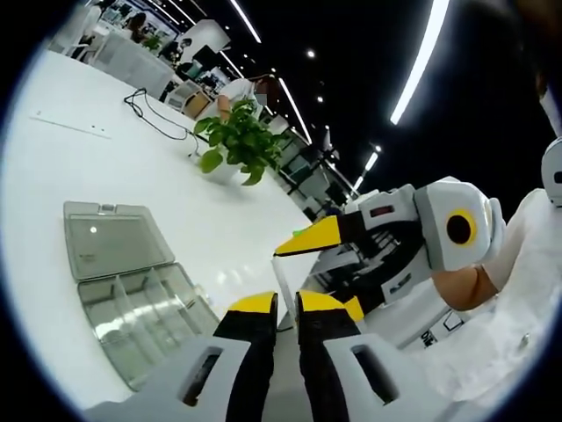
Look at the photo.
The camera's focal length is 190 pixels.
the spot at (238,275)/the spot at (323,334) closer to camera = spot at (323,334)
distance camera to the spot at (419,272) (m) = 0.126
the spot at (342,272) depth from viewpoint (m) = 2.555
measured distance the spot at (238,275) to the spot at (342,272) (m) = 2.496
range to the spot at (364,155) (m) = 4.527
shallower of the spot at (261,229) and the spot at (409,87) = spot at (261,229)
spatial distance the spot at (261,229) to the spot at (323,334) (m) = 0.650
